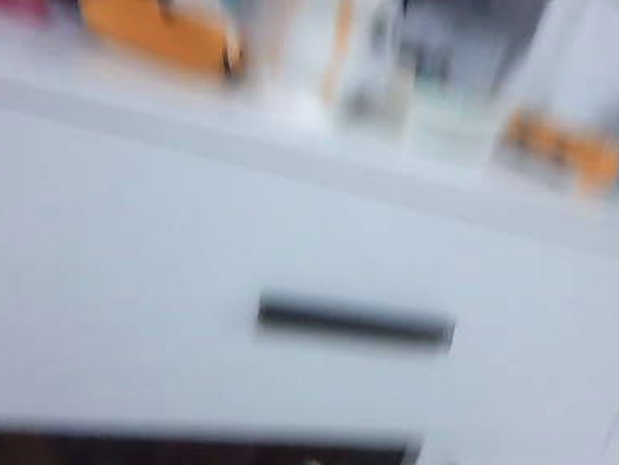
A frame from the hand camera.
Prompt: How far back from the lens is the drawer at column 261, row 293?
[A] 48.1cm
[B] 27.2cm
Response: A

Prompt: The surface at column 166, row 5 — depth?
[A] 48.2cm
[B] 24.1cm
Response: A

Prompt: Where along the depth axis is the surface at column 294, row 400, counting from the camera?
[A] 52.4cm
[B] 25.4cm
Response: A

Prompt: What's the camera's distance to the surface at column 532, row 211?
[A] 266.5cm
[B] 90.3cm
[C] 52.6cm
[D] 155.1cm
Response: C

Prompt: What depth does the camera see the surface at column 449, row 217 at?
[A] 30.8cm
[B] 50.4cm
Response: B

